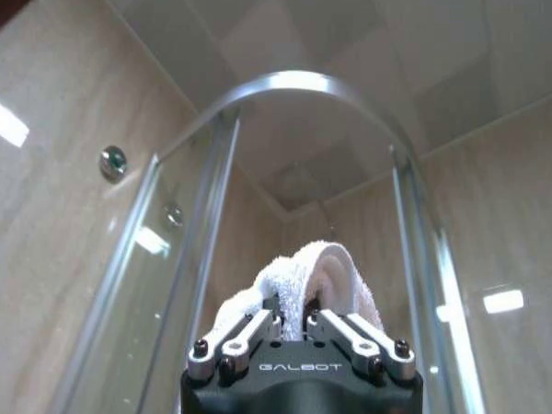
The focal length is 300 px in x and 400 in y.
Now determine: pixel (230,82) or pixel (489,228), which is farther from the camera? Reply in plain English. That's pixel (230,82).
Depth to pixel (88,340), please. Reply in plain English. Roughly 0.84m.
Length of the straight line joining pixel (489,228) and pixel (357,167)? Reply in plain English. About 0.59m, straight-line.
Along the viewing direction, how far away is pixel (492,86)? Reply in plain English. About 1.22m.
